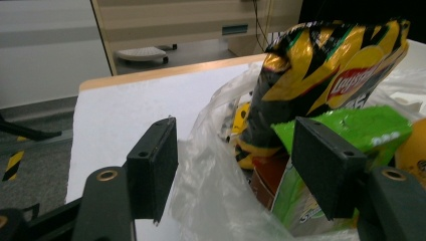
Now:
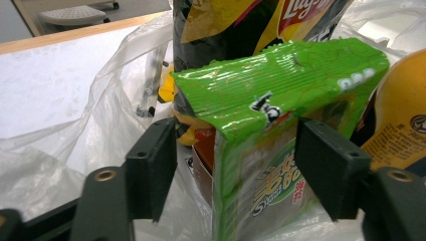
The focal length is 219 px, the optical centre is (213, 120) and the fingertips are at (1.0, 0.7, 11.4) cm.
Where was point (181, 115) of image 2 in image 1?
[245, 144]
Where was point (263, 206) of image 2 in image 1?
[308, 217]
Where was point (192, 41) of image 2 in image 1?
[271, 101]
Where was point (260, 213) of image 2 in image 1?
[305, 222]
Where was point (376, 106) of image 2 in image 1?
[395, 154]
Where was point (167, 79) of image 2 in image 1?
[236, 118]
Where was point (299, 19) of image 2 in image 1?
[341, 93]
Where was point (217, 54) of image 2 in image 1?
[286, 110]
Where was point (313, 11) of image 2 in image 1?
[351, 88]
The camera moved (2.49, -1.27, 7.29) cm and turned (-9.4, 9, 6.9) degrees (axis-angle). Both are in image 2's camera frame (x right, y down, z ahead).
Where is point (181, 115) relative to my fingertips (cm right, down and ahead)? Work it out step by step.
Same point in image 1: (245, 144)
Lens distortion: small
Without the rotation = (245, 144) rotated by (9.4, -9, -6.9) degrees = (211, 106)
Shift in x = 211 - 181 = 30 px
Pixels from centre = 211 - 213 = -2 px
Depth = (focal length × move right - pixels from centre × move ahead) / shift = (219 × 2.49 - (-2) × 7.29) / 30 = (545.31 - (-14.58)) / 30 = 559.89 / 30 = 18.7 cm
Right of the camera = (x - centre x) × depth / focal length = (181 - 213) × 18.7 / 219 = -2.7 cm
Down from the camera = (y - centre y) × depth / focal length = (115 - 120) × 18.7 / 219 = -0.4 cm
From the fingertips = (right, down, depth) - fingertips = (-2.7, -0.4, 18.7) - (1.0, 0.7, 11.4) = (-3.7, -1.1, 7.3) cm
Between the fingers? no
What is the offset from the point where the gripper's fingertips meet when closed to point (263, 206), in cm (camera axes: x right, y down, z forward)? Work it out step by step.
Same point in image 1: (308, 217)
Lens distortion: small
Without the rotation = (308, 217) rotated by (9.4, -9, -6.9) degrees = (273, 164)
Shift in y = 164 - 206 = -42 px
Pixels from centre = 164 - 120 = 44 px
Depth = (focal length × move down - pixels from centre × move ahead) / shift = (219 × (-1.27) - 44 × 7.29) / (-42) = (-278.13 - 320.76) / (-42) = -598.89 / (-42) = 14.3 cm
Right of the camera = (x - centre x) × depth / focal length = (263 - 213) × 14.3 / 219 = 3.3 cm
Down from the camera = (y - centre y) × depth / focal length = (206 - 120) × 14.3 / 219 = 5.6 cm
From the fingertips = (right, down, depth) - fingertips = (3.3, 5.6, 14.3) - (1.0, 0.7, 11.4) = (2.3, 4.9, 2.9) cm
Between the fingers? no
